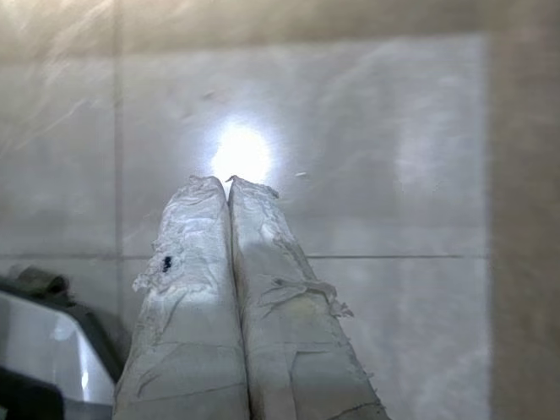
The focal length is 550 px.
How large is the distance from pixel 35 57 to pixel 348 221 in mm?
562

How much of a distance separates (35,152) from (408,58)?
590mm

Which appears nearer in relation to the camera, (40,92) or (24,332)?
(24,332)

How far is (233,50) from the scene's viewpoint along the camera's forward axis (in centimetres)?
84.6

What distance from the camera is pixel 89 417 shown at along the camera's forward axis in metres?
0.60

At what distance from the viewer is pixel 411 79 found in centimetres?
85.0

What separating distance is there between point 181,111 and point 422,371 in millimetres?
526

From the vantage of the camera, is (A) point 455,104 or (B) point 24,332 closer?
(B) point 24,332

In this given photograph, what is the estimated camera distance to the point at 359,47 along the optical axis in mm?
848

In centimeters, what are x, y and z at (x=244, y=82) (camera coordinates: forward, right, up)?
(84.3, -5.6, 19.4)

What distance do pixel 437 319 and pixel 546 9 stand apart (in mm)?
420

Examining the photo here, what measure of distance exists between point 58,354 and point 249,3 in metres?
0.58

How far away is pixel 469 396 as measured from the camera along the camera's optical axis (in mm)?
832

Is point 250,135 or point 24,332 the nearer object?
point 24,332

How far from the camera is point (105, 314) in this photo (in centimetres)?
82.5

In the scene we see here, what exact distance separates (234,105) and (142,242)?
0.840ft

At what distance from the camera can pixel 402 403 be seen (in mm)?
828

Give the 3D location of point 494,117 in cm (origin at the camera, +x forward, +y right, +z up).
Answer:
(82.8, 29.2, 12.7)

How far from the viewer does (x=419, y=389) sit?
0.83 meters

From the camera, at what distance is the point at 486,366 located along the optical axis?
833mm

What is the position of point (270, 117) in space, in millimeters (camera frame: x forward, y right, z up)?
(841, -17, 140)
